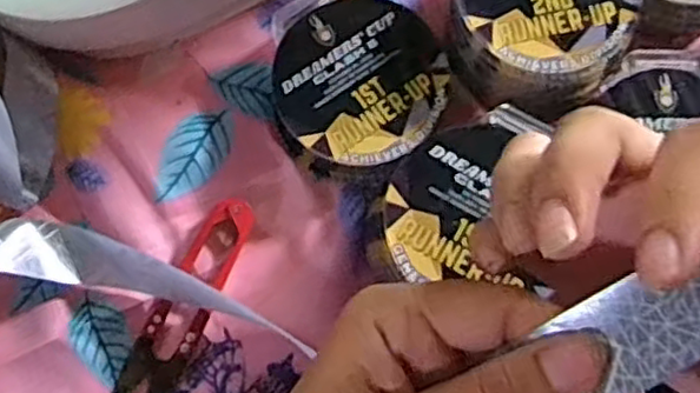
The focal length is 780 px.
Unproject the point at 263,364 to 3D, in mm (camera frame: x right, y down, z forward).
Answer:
(-36, 69, 320)

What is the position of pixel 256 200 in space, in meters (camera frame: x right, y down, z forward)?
(-0.042, 0.002, 0.344)

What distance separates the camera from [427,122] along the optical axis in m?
0.334

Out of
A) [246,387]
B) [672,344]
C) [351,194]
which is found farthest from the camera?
[351,194]

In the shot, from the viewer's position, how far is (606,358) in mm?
197

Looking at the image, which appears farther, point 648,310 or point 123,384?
point 123,384

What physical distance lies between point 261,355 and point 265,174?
0.080 meters

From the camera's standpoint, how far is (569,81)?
328mm

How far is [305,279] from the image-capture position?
32.9 centimetres

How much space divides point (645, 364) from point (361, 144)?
0.547 feet

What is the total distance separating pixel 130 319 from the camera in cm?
32.7

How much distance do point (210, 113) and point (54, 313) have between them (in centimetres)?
10.9

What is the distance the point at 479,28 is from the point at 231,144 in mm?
116

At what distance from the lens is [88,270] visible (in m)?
0.323

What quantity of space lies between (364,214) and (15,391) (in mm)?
166

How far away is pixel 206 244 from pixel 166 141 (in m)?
0.048

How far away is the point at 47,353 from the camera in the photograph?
32.1cm

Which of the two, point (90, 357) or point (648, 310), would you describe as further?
point (90, 357)

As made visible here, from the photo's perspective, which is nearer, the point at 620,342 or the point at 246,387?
the point at 620,342

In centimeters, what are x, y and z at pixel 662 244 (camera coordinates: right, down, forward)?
(6.5, 1.0, 17.2)

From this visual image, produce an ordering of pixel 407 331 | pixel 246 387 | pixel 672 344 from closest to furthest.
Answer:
pixel 672 344, pixel 407 331, pixel 246 387

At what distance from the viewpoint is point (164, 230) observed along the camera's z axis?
0.334 meters

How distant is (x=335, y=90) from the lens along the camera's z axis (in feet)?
1.093
